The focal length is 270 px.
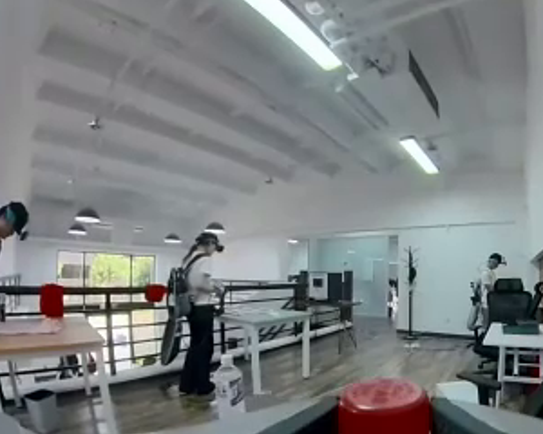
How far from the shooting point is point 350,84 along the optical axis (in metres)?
2.314

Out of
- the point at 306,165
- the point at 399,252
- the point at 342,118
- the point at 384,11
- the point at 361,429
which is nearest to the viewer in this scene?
the point at 361,429

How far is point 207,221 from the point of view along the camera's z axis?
7.106 m

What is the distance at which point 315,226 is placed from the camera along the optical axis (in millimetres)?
6411

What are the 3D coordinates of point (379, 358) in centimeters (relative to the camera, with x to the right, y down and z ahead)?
(138.1, 198.1, 324.7)

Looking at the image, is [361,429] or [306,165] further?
[306,165]

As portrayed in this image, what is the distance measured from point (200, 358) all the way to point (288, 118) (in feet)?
10.887

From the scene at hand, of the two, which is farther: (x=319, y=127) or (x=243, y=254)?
(x=243, y=254)

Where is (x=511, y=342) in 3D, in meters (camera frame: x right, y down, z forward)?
(1.379, 0.743, 1.071)

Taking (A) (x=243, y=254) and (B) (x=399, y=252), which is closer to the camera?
(B) (x=399, y=252)

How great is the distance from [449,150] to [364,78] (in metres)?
2.530

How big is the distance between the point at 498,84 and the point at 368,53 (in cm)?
145.8

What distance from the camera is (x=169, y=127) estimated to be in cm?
516.5

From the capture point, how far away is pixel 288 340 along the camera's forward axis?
14.623ft

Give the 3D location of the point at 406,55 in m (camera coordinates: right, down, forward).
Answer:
(0.981, -1.395, 1.958)

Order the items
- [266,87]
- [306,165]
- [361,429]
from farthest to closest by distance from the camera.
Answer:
1. [306,165]
2. [266,87]
3. [361,429]

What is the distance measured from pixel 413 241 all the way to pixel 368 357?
8.113ft

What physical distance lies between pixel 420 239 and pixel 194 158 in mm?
4940

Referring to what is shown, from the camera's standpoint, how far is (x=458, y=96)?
255.4 centimetres

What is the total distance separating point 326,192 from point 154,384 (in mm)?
5050

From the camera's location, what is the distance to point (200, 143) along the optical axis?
5.536 meters

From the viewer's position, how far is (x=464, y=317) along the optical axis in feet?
11.905

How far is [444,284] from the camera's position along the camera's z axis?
4035 millimetres
